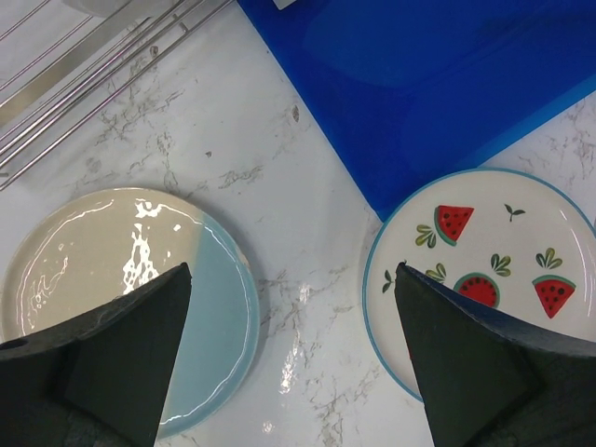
What distance separates point (252,213) from the camera?
1. 50.5 centimeters
2. 30.8 centimeters
-> 2
Judge whether point (162,333) lies more than 8 centimeters away from the camera.
1. Yes
2. No
-> 1
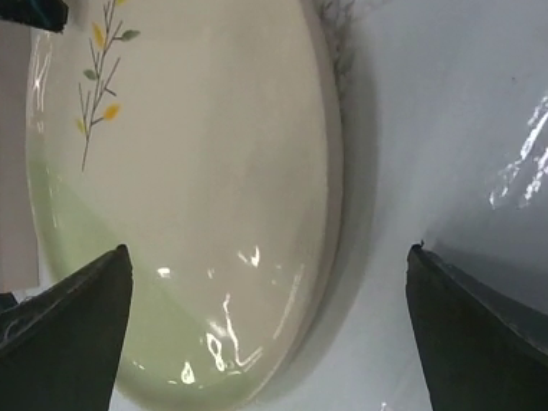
What distance separates point (256,226) from the camera?
1. 11.2 centimeters
2. 19.5 centimeters
3. 34.1 centimeters
-> 2
Judge whether point (215,95) lies more than 51 centimeters away from the camera.
1. No
2. Yes
-> 1
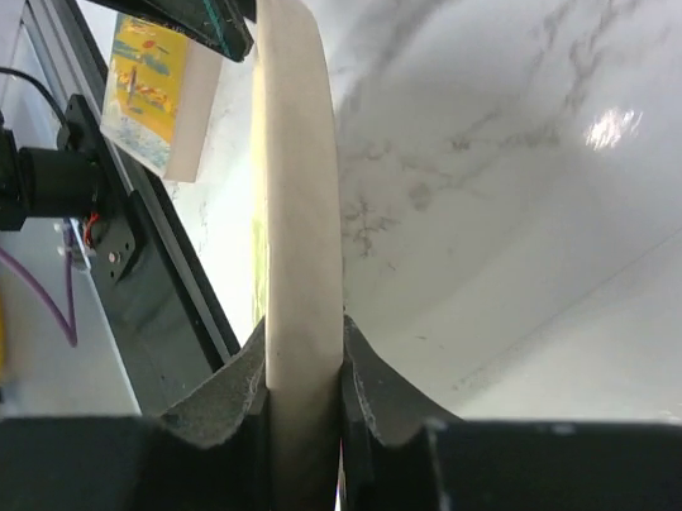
What distance separates point (420,41) from the camera?
1. 23.4 centimeters
2. 9.3 centimeters
3. 14.8 centimeters
4. 5.9 centimeters
-> 1
Judge whether point (652,172) lies more than 30 centimeters away from the camera.
1. No
2. Yes
-> 1
